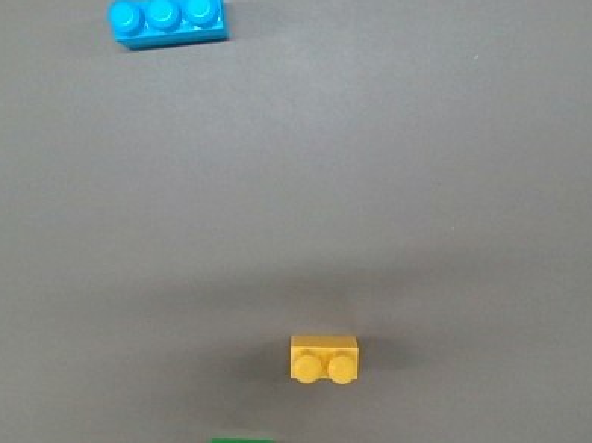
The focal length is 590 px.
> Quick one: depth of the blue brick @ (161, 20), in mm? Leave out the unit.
493
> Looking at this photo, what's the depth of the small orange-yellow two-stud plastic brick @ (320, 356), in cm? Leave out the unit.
54.2
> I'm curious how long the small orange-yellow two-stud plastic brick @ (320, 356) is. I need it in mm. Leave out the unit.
61
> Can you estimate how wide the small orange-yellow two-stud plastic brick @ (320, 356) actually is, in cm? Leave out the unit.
3.8
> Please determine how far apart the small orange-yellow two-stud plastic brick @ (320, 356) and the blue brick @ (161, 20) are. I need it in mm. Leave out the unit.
326
